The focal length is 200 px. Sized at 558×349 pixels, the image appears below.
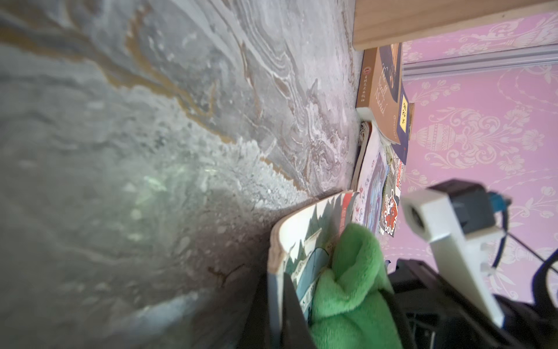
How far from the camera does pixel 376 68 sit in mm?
211

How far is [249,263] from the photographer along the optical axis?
0.303 ft

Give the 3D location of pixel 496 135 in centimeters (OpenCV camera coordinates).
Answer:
(61.6, -9.4, 54.6)

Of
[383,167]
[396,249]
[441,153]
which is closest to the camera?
[383,167]

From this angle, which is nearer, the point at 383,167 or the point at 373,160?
the point at 373,160

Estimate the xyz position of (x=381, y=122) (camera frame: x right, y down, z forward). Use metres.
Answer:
(0.139, -0.061, 0.259)

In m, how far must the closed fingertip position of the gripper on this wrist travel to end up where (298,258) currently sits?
0.04

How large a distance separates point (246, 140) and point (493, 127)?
0.79 metres

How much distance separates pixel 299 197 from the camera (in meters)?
0.13

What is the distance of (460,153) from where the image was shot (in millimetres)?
586

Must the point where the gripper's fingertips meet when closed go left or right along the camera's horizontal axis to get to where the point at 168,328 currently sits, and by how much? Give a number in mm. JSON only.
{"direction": "left", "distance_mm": 35}

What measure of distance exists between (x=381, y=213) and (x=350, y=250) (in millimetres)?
356

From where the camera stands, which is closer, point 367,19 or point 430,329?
point 430,329

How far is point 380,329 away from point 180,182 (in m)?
0.17

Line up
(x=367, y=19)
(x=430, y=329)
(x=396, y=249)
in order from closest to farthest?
1. (x=430, y=329)
2. (x=367, y=19)
3. (x=396, y=249)

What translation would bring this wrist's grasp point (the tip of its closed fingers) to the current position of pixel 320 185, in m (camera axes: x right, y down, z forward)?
(0.035, -0.040, 0.060)

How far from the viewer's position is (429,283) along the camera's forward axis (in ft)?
0.56

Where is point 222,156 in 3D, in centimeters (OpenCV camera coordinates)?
(-2.0, -0.5, 7.3)

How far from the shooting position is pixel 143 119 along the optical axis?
0.05 meters

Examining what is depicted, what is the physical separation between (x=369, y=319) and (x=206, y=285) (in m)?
0.14

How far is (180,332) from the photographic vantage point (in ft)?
0.22

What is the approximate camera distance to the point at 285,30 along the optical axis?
95mm

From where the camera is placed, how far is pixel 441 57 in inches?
23.09

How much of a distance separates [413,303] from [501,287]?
648 mm

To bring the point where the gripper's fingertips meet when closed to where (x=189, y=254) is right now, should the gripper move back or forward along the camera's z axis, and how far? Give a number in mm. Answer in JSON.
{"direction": "back", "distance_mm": 29}

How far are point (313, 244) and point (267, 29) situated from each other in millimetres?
136

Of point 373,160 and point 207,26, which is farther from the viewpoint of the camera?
point 373,160
